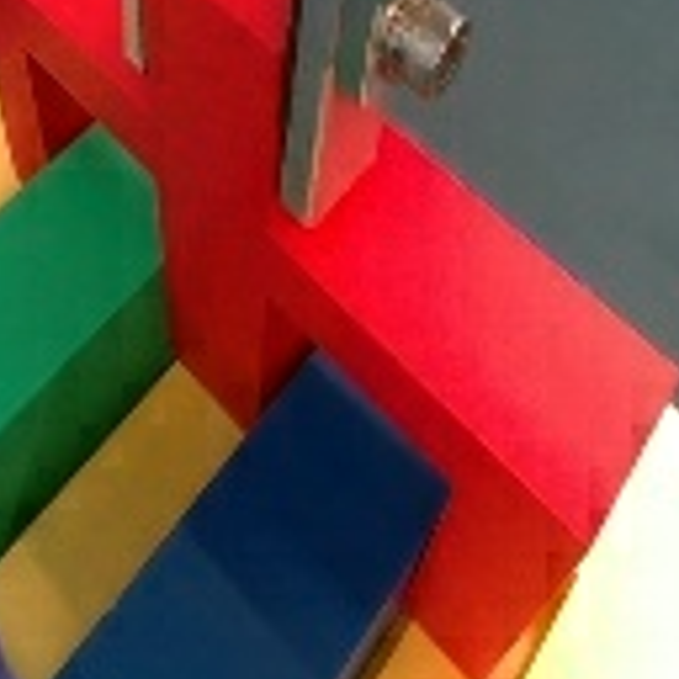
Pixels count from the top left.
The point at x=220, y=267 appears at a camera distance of 0.166 metres.
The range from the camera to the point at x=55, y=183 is 0.189 metres.
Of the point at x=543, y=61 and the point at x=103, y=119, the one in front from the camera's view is the point at x=103, y=119.
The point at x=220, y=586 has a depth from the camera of 0.155 metres.
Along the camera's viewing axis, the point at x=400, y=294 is 0.144 metres out.
